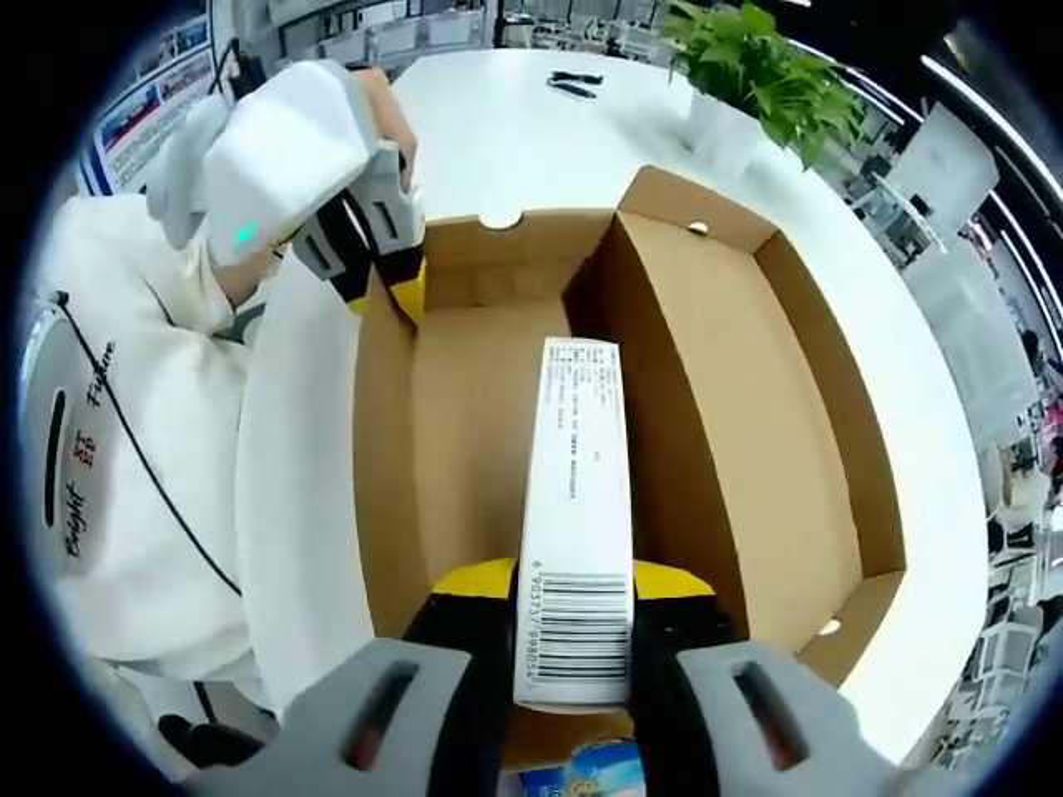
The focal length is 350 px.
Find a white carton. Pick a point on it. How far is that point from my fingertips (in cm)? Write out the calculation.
Where the fingertips would meet: at (588, 547), depth ≈ 12.8 cm
White carton: at (577, 593), depth ≈ 7.6 cm
Forward = object depth - fingertip depth = 7.6 - 12.8 = -5.2 cm
Right of the fingertips ≈ -0.7 cm
Down from the fingertips ≈ -1.0 cm
Total distance = √(forward² + right² + down²) = √((-5.2)² + (-0.7)² + (-1.0)²) = 5.3 cm
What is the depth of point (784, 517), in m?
0.152
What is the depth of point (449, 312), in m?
0.262
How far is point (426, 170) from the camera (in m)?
0.356
